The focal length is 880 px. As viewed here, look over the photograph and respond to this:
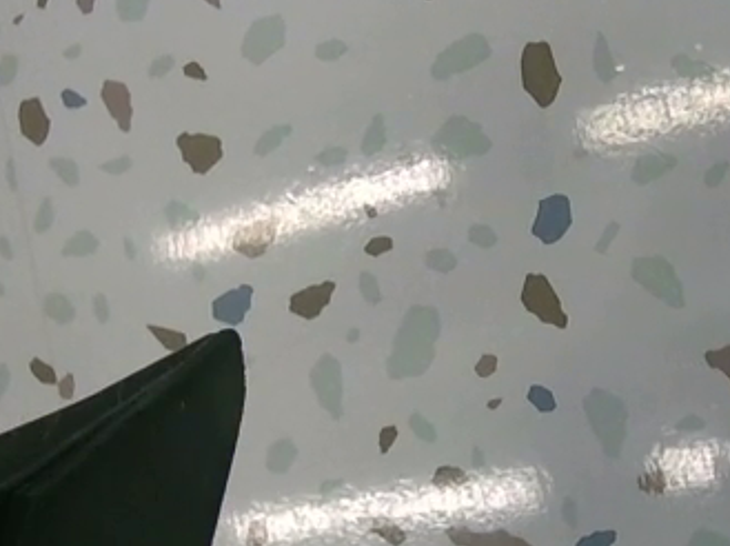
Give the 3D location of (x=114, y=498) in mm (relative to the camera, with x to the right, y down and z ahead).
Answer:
(-28, 26, 106)

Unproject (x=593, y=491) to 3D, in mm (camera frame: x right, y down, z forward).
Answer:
(71, 68, 267)

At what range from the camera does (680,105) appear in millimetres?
248

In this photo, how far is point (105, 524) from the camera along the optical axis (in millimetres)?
104

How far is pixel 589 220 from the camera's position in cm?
26.3

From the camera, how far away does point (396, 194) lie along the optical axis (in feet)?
0.96

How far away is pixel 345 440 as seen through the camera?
0.30 meters

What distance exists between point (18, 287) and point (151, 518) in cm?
27.3

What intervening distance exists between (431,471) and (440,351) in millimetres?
40

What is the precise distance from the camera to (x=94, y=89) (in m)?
0.34

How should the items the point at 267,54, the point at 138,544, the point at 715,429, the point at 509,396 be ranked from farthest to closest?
the point at 267,54, the point at 509,396, the point at 715,429, the point at 138,544

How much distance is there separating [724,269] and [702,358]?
0.090 feet

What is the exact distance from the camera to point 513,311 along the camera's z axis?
27.5cm

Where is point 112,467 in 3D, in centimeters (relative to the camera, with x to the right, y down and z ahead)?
(-2.8, 2.2, 10.5)

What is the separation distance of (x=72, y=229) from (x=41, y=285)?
1.05 inches

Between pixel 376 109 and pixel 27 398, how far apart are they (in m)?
0.19

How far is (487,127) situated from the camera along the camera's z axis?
0.28 metres

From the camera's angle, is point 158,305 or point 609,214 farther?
point 158,305

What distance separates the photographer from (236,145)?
1.043 feet

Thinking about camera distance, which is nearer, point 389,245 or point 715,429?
point 715,429

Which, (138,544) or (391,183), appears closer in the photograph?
(138,544)

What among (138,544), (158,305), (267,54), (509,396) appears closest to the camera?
(138,544)

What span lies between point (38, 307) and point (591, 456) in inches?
8.77
